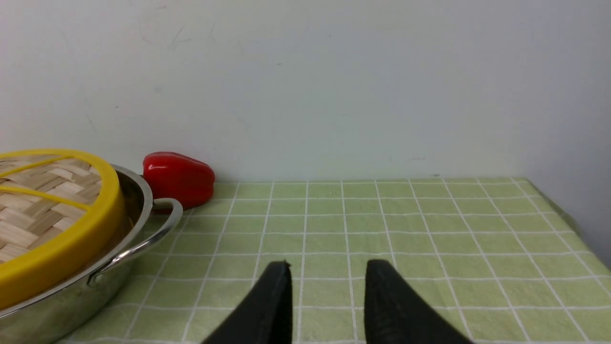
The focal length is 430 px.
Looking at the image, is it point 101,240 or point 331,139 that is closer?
point 101,240

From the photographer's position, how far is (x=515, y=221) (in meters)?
0.484

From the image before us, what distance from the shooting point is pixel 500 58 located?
493 millimetres

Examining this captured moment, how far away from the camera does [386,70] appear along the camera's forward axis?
1.653 feet

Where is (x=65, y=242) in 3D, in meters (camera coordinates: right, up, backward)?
(-0.186, -0.047, -0.325)

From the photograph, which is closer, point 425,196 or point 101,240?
point 101,240

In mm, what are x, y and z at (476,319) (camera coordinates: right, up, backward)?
(134, -116, -360)

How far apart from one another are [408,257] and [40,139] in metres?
0.480

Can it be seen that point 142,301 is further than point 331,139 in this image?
No

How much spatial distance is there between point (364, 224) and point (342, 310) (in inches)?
5.22

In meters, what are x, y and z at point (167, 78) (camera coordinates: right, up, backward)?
(-0.174, 0.120, -0.515)

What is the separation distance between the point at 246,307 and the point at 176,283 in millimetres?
347

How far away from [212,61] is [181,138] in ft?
0.363

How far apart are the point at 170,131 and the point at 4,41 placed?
20.6cm

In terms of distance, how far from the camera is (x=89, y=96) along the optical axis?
52.8 cm

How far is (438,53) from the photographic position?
49.2 cm

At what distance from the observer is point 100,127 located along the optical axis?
21.57 inches

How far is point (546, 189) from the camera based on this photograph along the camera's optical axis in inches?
22.82

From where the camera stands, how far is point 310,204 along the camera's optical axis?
1.732 feet

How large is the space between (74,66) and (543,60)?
54.1 centimetres

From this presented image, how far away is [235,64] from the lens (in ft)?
1.659
